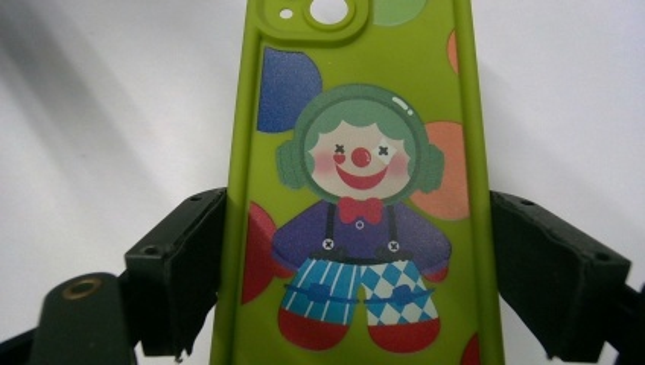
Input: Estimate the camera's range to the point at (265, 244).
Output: about 80 millimeters
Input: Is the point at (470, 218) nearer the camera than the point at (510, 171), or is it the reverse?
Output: the point at (470, 218)
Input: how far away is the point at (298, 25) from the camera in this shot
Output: about 95 millimeters
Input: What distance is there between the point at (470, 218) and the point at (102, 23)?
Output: about 217 millimeters
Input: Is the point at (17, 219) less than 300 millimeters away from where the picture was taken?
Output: yep
